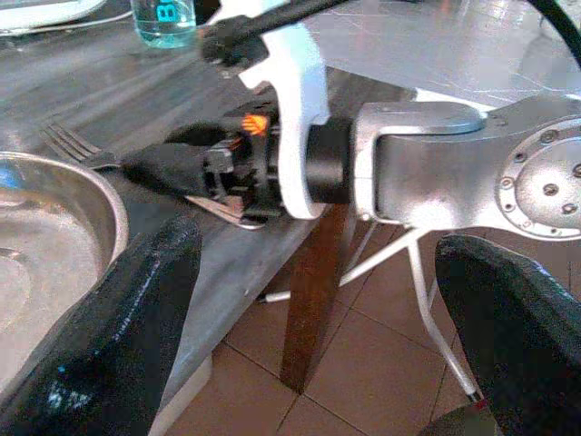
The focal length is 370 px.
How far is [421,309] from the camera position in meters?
0.844

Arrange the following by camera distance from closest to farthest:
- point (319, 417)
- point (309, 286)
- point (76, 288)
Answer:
point (76, 288) → point (309, 286) → point (319, 417)

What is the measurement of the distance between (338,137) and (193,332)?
0.349ft

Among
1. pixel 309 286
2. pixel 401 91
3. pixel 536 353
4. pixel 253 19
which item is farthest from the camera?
pixel 309 286

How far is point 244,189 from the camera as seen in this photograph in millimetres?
180

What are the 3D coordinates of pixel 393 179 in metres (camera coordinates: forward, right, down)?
(0.162, 0.044, -0.016)

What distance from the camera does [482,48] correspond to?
48.3 cm

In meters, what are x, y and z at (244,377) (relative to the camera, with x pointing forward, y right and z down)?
(0.837, -0.112, 0.373)

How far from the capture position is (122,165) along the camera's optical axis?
22.9 centimetres

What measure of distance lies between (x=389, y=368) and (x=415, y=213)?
82.1 centimetres

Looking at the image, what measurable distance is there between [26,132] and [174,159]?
14.2 cm

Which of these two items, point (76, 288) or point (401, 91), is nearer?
point (76, 288)

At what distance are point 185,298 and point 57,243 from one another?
0.120 meters

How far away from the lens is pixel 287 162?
0.167 m

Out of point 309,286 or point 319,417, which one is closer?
point 309,286

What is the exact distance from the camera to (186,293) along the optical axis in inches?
3.61

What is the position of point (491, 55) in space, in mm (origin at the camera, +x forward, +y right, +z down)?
(461, 252, -202)

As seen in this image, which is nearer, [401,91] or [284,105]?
[284,105]

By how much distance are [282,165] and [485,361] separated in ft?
0.375

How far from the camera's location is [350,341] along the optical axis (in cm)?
91.5

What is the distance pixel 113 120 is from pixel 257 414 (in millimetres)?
721

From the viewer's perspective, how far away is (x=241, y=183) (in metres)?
0.181

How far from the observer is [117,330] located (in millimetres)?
60
